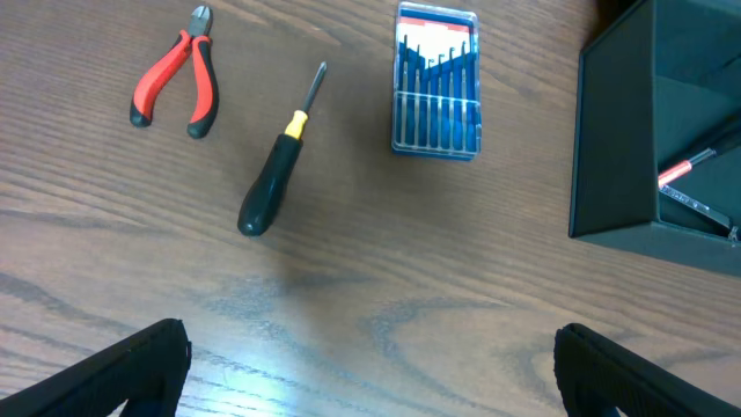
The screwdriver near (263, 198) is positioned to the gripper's left.
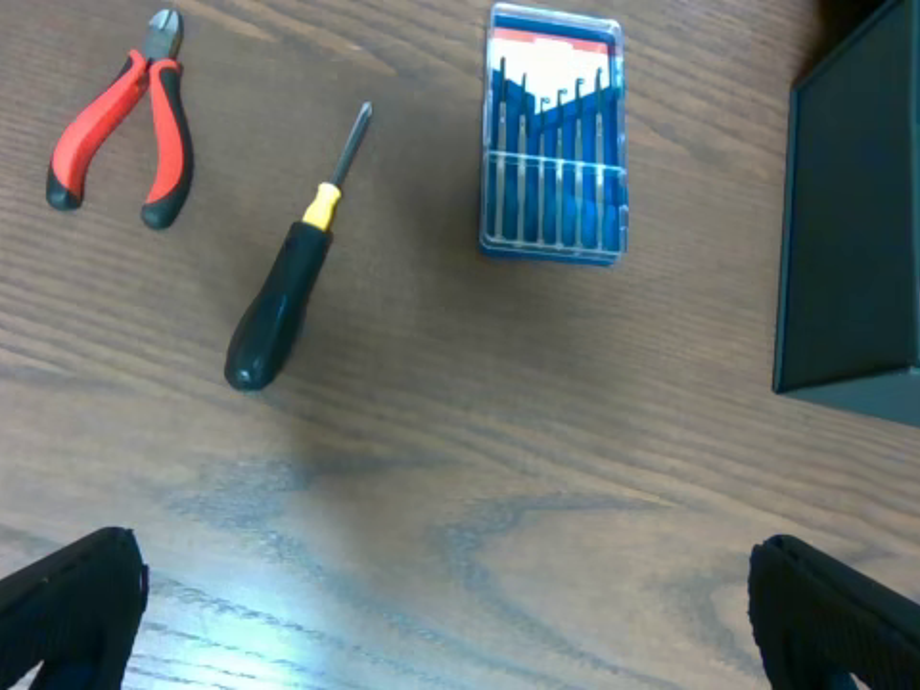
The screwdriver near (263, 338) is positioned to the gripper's left.
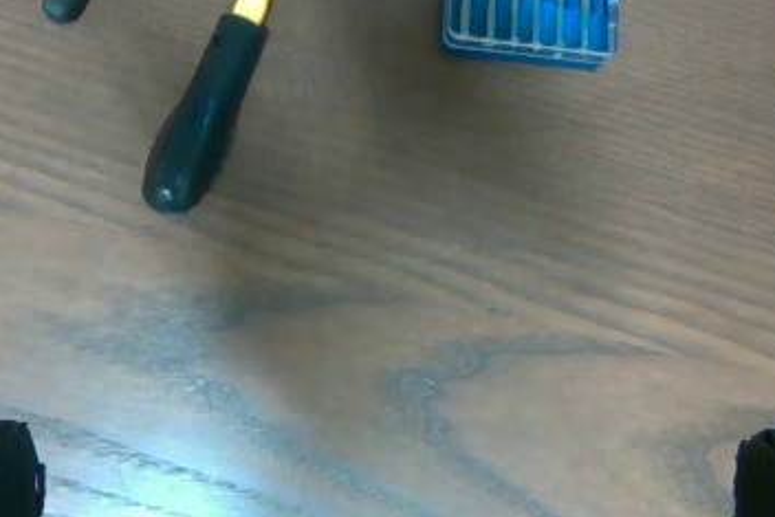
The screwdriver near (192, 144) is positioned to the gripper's left.
